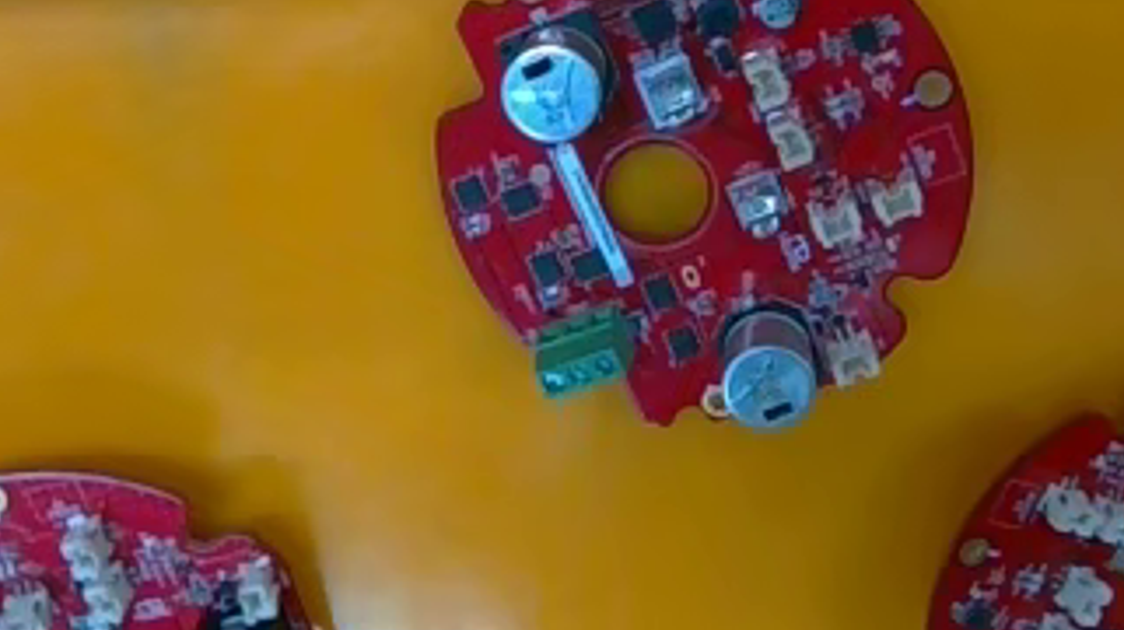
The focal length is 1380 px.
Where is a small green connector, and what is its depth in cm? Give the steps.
Pixel: (579, 351)
Edge pixels: (537, 367), (631, 338)
Apparent size = √((631 - 537)² + (367 - 338)²) = 98 px
Real size ≈ 1.7 cm
Depth = focal length · real size / apparent size = 1380 · 1.7 / 98 = 23.9 cm
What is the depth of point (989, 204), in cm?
25.1
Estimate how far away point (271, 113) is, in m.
0.241
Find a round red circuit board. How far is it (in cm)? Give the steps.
Pixel: (824, 134)
Edge pixels: (446, 212), (964, 106)
Apparent size = √((964 - 446)² + (212 - 106)²) = 529 px
Real size ≈ 9.1 cm
Depth = focal length · real size / apparent size = 1380 · 9.1 / 529 = 23.7 cm
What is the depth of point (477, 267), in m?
0.248
